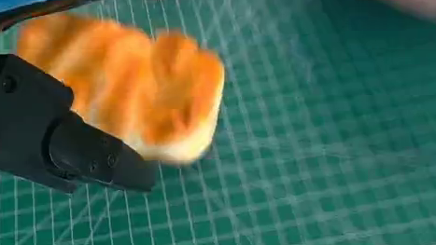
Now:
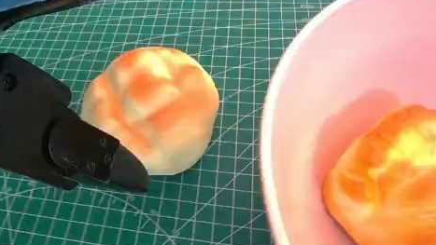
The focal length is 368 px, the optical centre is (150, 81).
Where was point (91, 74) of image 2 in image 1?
out of view
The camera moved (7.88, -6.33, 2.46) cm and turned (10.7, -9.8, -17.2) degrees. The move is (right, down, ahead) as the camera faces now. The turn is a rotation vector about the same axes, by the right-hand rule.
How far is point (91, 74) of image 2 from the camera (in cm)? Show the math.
Match in image 1: out of view, so can't triangulate
Depth ≈ 27.2 cm
